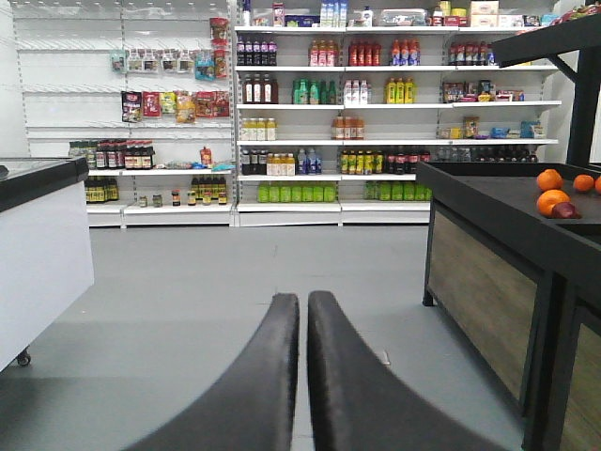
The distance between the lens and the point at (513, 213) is 4.3ft.
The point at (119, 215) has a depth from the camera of 12.6ft.
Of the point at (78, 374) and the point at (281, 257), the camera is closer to the point at (78, 374).
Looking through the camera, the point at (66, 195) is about 5.4ft away.
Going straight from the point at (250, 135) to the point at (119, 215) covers 4.1ft.
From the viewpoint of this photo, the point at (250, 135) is 12.6ft away.
